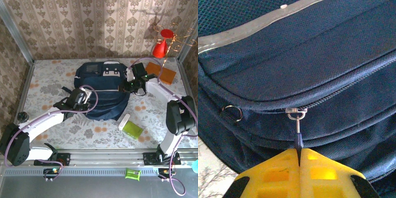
Input: If I'm looking through this camera, how far away is the point at [219, 37]? Give it in centimetres. Number only.
Output: 8.8
Input: If I'm looking through this camera, how far away is the point at [240, 6]? Give it in centimetres. Number only.
Output: 9.0
Input: If I'm looking through this camera, how far away is the point at [259, 51]? Give it in centimetres. Number only.
Output: 9.2
Input: If I'm looking through this camera, how far away is the point at [279, 133]? Give it in centimetres. Number only.
Output: 10.2
Input: If I'm looking through this camera, how far away is the point at [336, 43]? Give it in centimetres. Number only.
Output: 9.7
Input: If I'm looking through this camera, how far away is the point at [336, 154]? Give it in centimetres. Number only.
Output: 12.3
Input: what's the real distance the point at [259, 51] to the point at [240, 6]
Give it in centimetres. Number only.
Output: 2.7
Input: Give the depth of the point at [389, 47] relative to the camera. Give it in centimetres. Number only.
Output: 9.4
